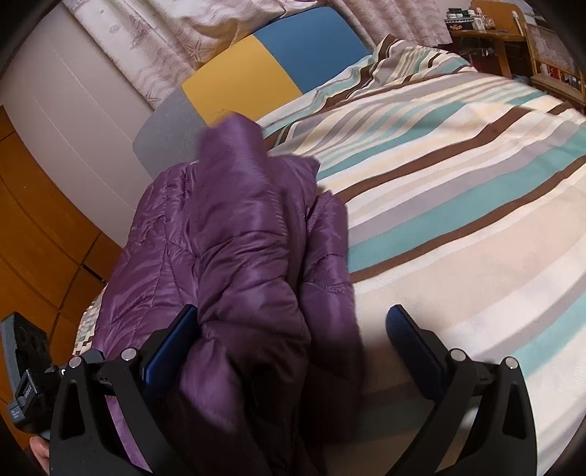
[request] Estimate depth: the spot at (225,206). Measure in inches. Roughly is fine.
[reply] 4
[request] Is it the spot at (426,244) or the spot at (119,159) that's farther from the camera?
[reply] spot at (119,159)
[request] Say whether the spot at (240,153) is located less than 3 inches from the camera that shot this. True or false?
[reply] False.
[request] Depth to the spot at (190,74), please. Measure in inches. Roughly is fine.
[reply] 30
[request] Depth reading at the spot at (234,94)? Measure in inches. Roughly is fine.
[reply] 28
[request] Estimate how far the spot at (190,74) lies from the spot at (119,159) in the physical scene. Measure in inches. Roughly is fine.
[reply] 28
